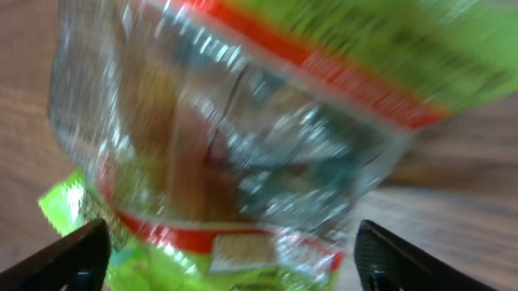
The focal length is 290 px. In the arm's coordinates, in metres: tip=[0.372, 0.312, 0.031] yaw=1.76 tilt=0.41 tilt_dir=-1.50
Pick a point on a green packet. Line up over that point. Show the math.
Green packet: pixel (427, 34)
Spot straight below the gripper: (266, 178)
Error right in the picture: about 0.048 m
Error up in the picture: about 0.063 m
Picture right, in the arm's axes = (cos(yaw), sin(yaw)) = (cos(1.76), sin(1.76)) = (-0.188, 0.982)
Picture up, in the arm's axes = (-sin(yaw), cos(yaw)) = (-0.982, -0.188)
Move = error right * picture right + error up * picture up = 0.048 * (-0.188, 0.982) + 0.063 * (-0.982, -0.188) = (-0.071, 0.035) m
Target = tip + move = (0.372, 0.312) + (-0.071, 0.035) = (0.301, 0.347) m
Distance to move = sqrt((-0.071)^2 + 0.035^2) = 0.079 m
Lined up to begin with (within 0.02 m)? 0.079 >= 0.02, so no
